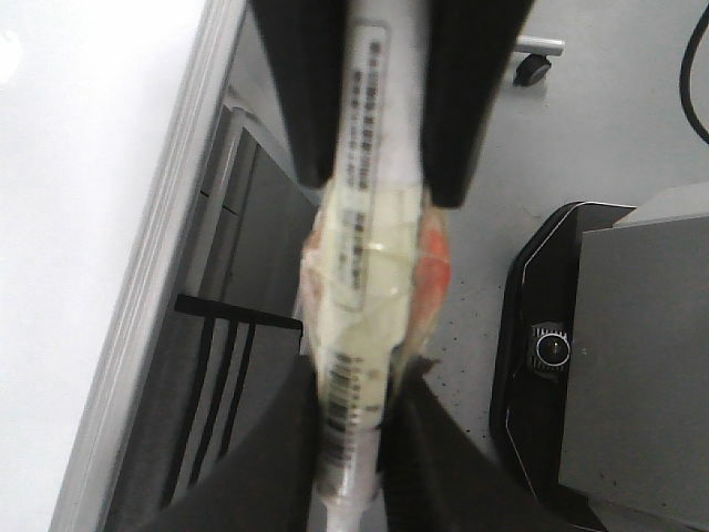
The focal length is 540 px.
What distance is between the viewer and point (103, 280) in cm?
23.7

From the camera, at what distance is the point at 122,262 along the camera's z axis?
9.50 inches

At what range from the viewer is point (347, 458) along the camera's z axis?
99 millimetres

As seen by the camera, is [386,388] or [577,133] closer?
[386,388]

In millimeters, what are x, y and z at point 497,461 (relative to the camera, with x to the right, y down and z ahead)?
(248, 378, 956)

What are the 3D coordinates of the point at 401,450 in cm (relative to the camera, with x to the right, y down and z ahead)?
(0.8, 3.4, 8.9)

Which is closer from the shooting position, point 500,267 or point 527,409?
point 527,409

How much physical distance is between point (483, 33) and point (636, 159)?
1.116 meters

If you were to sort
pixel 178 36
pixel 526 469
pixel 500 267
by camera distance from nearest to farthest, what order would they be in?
pixel 178 36 → pixel 526 469 → pixel 500 267

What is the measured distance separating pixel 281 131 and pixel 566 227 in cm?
60.4

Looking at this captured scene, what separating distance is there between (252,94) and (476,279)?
0.740 m

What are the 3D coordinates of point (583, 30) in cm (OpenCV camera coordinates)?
(45.6, -42.7, 110.3)

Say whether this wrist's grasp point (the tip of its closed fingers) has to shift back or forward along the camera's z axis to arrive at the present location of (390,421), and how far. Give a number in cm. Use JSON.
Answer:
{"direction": "back", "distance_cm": 1.9}

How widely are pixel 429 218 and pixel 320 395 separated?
3.6 cm

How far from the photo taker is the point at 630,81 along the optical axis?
107.4cm

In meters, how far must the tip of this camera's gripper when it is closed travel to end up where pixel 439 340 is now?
0.928

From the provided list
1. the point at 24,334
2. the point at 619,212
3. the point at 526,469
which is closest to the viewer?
the point at 24,334

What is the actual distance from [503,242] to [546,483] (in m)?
0.426

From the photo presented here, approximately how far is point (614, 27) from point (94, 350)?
1166 mm

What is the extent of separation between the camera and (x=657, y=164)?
103.9 centimetres

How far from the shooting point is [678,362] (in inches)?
22.15

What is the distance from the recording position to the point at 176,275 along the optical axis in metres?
0.257

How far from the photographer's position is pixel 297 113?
0.080 meters

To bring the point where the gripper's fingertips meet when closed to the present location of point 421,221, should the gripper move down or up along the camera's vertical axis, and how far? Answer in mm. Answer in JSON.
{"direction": "up", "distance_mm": 37}

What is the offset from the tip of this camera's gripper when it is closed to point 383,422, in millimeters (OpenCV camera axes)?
(6, -1, -18)

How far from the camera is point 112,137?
0.238m

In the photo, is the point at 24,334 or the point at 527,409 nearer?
the point at 24,334
